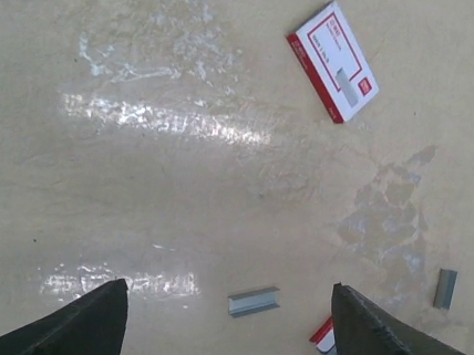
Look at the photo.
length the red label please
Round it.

7 cm

